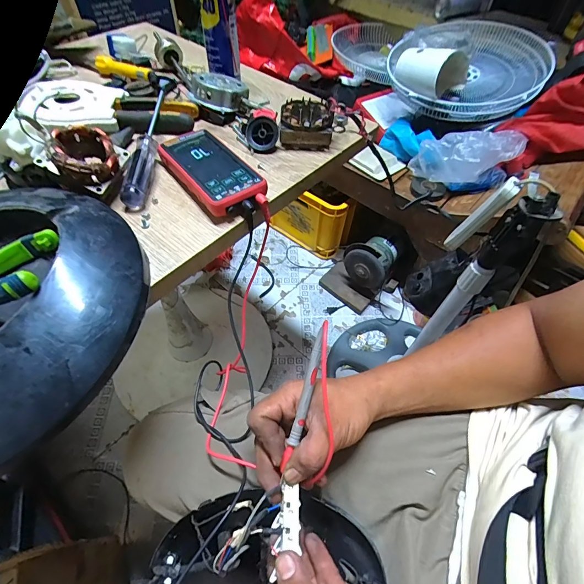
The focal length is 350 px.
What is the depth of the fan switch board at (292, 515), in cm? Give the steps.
Opposite edges: (297, 484), (298, 555)
Real size ≈ 6.0 cm
Size in pixels = √((298 − 297)² + (555 − 484)²) = 71 px
Distance = focal length × real size ÷ size in pixels = 350 × 6.0 ÷ 71 = 29.6 cm
